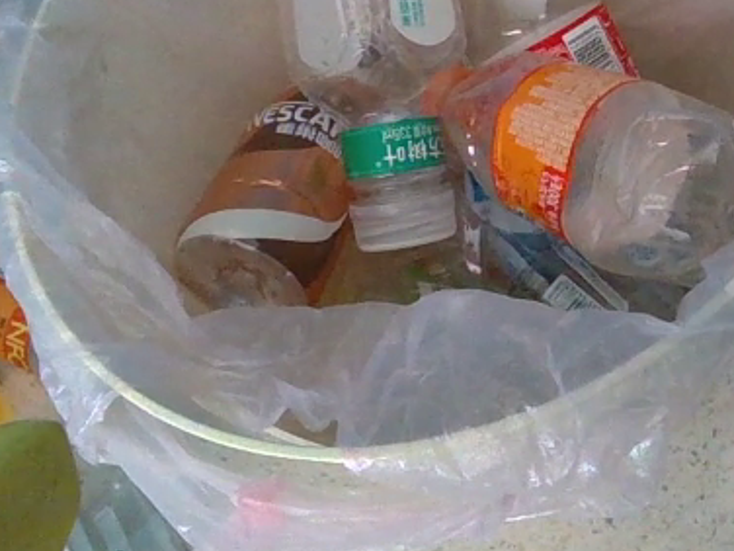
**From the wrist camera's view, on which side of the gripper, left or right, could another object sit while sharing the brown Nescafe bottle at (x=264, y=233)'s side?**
Left

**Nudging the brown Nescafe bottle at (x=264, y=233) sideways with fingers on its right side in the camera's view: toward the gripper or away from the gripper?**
Away from the gripper

